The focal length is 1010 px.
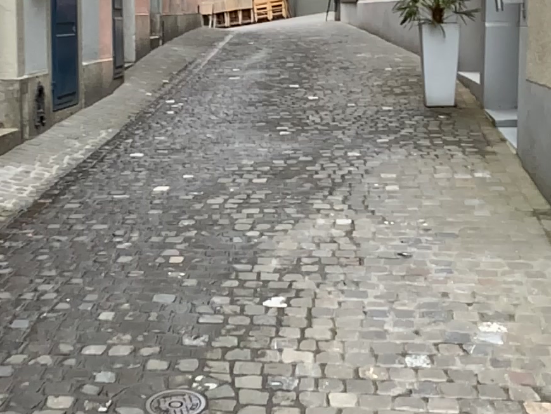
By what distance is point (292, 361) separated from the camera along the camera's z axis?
137 inches

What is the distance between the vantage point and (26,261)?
453cm

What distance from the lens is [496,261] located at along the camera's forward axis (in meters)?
4.47

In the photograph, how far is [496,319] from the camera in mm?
3845

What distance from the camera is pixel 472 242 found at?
4719 mm

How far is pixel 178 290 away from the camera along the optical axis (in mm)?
4148

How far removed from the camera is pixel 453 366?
3.45m

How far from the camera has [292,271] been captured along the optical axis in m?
4.36

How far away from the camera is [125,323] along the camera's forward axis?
3.80 meters
